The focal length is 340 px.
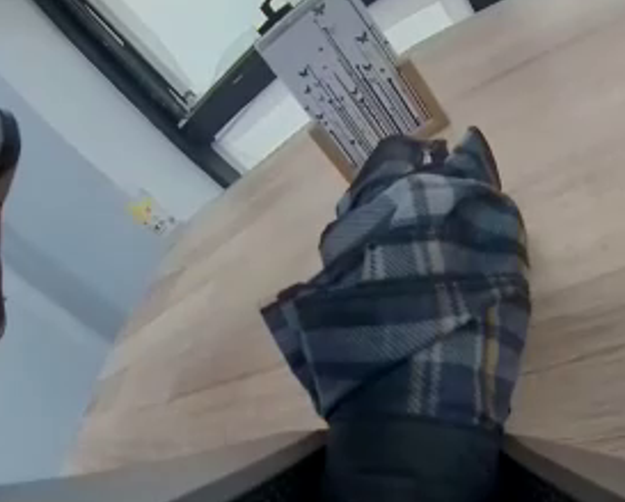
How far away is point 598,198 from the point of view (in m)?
0.112

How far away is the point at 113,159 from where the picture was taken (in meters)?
0.902

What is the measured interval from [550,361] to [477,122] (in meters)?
0.189

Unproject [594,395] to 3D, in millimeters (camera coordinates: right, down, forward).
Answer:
(81, 44, 75)

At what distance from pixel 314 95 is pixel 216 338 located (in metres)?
0.226

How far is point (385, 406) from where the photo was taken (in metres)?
0.083

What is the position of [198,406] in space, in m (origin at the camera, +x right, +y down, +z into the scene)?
(-0.094, 0.120, 0.264)

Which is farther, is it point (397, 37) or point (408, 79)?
point (397, 37)

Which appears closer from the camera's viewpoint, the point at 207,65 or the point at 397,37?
the point at 397,37

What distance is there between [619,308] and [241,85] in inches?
39.43

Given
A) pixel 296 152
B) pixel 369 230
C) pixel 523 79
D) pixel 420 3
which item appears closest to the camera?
pixel 369 230

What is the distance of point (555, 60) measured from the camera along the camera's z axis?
0.200 metres

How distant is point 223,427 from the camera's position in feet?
0.722

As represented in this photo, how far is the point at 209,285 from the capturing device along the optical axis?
430 millimetres

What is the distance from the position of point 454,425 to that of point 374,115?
25.0 cm

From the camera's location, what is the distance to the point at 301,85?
0.916 feet

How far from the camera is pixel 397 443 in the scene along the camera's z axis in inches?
3.05

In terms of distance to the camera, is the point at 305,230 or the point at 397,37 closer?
the point at 305,230

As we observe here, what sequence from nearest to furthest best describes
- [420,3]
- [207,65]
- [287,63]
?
[287,63] → [420,3] → [207,65]

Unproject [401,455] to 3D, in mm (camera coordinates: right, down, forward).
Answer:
(20, 51, 76)

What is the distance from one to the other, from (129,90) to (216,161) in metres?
0.333

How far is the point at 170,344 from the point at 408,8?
809 millimetres

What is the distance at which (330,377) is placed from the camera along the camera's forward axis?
9.4 cm
